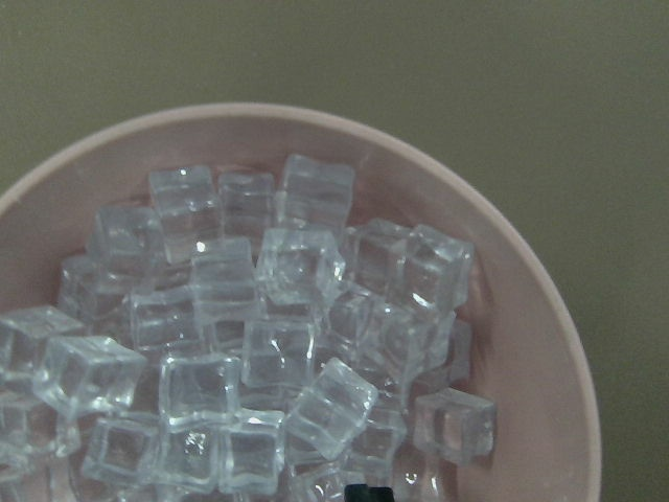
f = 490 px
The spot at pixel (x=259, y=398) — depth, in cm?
Roughly 17.2 cm.

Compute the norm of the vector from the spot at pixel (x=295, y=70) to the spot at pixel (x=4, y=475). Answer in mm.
I get 197 mm.

